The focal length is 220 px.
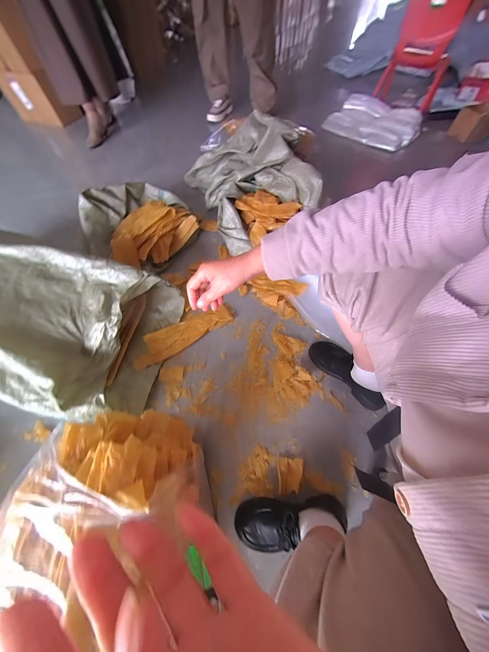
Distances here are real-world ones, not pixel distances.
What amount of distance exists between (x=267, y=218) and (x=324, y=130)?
3.388ft

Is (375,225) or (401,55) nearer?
(375,225)

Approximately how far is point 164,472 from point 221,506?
0.286m

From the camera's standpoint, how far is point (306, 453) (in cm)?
59.6

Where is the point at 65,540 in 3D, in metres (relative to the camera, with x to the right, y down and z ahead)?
(-0.211, 0.251, 0.263)

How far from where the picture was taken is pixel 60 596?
24.9 cm

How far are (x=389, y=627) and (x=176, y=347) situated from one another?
0.689 metres

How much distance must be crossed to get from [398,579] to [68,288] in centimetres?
86.1

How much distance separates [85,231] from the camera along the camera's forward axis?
2.728ft

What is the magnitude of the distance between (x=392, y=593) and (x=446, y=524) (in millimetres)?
98

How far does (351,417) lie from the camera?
64.2 cm

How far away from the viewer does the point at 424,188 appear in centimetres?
24.5

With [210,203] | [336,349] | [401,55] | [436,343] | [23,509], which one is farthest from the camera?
[401,55]

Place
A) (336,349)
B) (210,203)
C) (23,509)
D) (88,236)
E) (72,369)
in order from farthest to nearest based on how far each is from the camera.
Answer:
1. (210,203)
2. (88,236)
3. (336,349)
4. (72,369)
5. (23,509)

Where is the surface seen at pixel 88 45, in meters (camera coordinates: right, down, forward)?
(-0.872, -1.564, 1.248)

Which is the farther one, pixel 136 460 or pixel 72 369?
pixel 72 369

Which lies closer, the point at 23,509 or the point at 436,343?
the point at 436,343

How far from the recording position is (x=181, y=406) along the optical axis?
658mm

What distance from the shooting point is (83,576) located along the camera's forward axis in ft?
0.324

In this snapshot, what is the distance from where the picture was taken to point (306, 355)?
0.744m

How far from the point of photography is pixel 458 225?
0.211 meters

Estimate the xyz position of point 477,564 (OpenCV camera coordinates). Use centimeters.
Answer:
(14.2, 14.5, 13.6)
